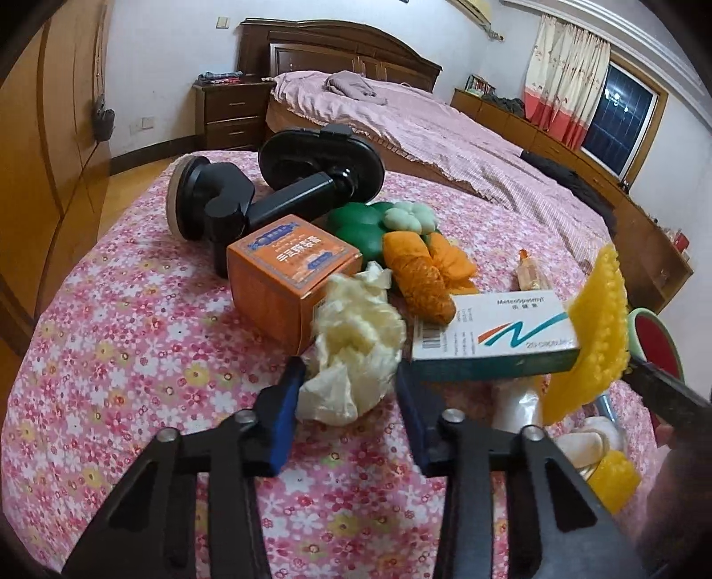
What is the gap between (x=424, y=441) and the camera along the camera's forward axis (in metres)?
0.069

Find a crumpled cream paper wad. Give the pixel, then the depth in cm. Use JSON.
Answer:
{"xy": [356, 325], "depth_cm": 10.4}

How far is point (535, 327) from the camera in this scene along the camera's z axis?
0.384 ft

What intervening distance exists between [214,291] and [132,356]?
0.064 m

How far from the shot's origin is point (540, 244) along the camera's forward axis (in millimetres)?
310

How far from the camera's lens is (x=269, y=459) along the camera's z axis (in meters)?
0.062

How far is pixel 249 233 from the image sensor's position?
0.142 metres

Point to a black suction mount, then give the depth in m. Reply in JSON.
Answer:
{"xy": [295, 200], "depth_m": 0.160}

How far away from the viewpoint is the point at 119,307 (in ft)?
0.395

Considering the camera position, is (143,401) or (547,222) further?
(547,222)

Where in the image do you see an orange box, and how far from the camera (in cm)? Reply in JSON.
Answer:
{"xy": [285, 276], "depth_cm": 10.8}

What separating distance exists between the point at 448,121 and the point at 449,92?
6.189 feet

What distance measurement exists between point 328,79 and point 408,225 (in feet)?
4.993

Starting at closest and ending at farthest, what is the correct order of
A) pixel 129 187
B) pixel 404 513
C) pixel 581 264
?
pixel 404 513 → pixel 581 264 → pixel 129 187

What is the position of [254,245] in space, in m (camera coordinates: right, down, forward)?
(-0.044, -0.022, 0.116)

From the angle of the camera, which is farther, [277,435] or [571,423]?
[571,423]

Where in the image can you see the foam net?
(592, 334)

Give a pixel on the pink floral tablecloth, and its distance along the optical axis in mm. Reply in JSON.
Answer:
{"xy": [134, 334], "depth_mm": 114}

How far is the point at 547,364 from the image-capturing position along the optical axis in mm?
107

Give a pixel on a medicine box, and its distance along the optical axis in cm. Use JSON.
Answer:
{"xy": [490, 343], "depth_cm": 12.0}

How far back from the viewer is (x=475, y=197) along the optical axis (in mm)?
343

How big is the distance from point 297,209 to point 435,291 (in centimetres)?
9.8

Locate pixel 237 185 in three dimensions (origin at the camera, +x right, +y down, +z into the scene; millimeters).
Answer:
(-70, -66, 146)
